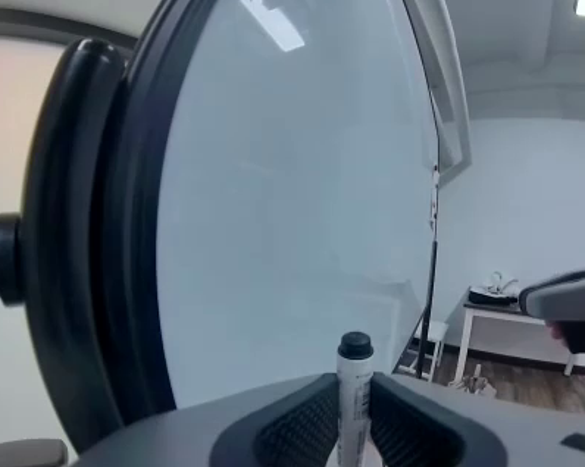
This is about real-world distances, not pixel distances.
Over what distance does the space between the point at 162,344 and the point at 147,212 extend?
0.164ft

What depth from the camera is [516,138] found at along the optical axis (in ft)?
4.704

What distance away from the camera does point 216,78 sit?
3.80 inches

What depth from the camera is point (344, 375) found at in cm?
8.7

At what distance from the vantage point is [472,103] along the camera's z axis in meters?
1.768

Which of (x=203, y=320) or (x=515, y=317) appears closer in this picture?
(x=203, y=320)

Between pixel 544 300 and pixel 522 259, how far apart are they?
7.252ft

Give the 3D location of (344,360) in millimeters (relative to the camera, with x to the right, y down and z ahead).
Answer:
(22, 58, 88)

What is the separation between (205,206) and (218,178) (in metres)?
0.015

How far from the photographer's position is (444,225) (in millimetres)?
1890

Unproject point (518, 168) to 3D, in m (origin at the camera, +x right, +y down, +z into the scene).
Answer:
(2.065, -0.731, 1.417)

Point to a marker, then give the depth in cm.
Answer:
(353, 375), 8.6 cm

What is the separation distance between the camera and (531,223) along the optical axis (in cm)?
129.5

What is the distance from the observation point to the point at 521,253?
1.336 m

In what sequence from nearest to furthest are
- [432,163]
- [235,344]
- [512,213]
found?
1. [235,344]
2. [432,163]
3. [512,213]

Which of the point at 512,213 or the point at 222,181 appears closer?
the point at 222,181

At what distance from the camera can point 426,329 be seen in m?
0.994

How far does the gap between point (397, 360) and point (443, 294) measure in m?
1.887
